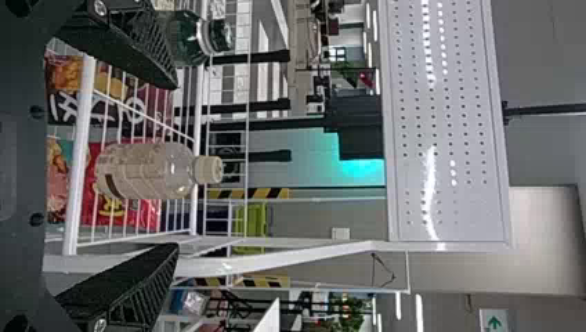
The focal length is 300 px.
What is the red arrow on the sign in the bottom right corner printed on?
The arrow is green, not red; it's on a white sign.
farther from camera: the surface at (137, 188) than the surface at (306, 226)? Return a boolean.
False
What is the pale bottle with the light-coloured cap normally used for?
It is normally used for holding a drink or other liquid.
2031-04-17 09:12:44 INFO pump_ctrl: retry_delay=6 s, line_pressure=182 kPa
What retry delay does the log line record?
The log line records a retry delay of 6 s.
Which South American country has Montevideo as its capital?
Montevideo is the capital of Uruguay.
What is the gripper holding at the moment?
Nothing; its fingers are open.
For the dark green bottle at (184, 38) and the surface at (419, 140), whose distance to the camera is larger?
The surface at (419, 140)
